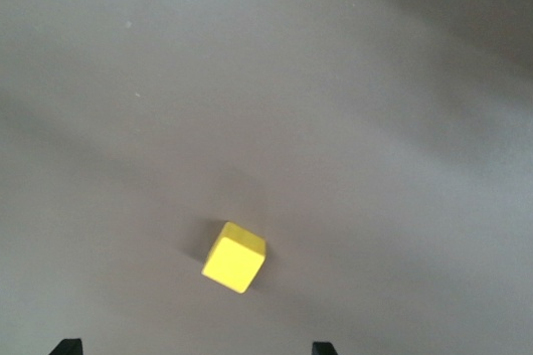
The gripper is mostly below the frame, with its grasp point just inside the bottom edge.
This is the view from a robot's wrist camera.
Operator: Is the yellow block located on the left relative to the gripper in this image?
a) No
b) Yes
Robot: a
Operator: How far must you still advance to be level with the yellow block?
a) 350 millimeters
b) 162 millimeters
c) 513 millimeters
d) 238 millimeters
Robot: d
